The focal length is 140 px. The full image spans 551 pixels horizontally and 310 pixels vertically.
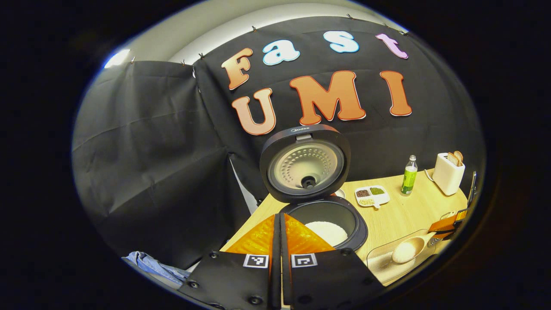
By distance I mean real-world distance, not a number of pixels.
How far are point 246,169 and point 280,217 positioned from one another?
1.075 meters

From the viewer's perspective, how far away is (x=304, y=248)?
80 millimetres

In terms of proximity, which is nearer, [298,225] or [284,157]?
[298,225]

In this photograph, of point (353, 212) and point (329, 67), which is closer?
point (353, 212)

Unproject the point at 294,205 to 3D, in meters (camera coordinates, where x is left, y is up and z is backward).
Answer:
(-0.059, -0.182, -0.419)

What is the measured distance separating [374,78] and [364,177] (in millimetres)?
632

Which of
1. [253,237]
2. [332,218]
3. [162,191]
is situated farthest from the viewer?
[162,191]

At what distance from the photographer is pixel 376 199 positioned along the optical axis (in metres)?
0.467

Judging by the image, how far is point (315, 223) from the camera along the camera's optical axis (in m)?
0.415

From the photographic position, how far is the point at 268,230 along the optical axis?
111 mm

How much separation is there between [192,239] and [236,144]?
899mm

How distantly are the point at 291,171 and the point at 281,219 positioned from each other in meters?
0.238

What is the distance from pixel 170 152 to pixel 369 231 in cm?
104.5

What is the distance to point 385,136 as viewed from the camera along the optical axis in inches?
21.73

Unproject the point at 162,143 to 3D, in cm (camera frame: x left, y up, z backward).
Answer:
(65.2, 8.3, -58.7)

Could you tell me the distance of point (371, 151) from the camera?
61.6 cm

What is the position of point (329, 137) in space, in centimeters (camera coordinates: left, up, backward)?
(-11.2, 4.5, -27.3)

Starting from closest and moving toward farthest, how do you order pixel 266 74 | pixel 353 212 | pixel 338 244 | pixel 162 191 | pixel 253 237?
pixel 253 237, pixel 338 244, pixel 353 212, pixel 162 191, pixel 266 74

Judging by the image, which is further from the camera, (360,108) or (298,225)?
(360,108)

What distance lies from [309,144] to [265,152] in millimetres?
100

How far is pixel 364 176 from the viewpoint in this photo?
67.3 centimetres

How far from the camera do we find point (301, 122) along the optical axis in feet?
2.401

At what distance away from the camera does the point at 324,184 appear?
385 millimetres
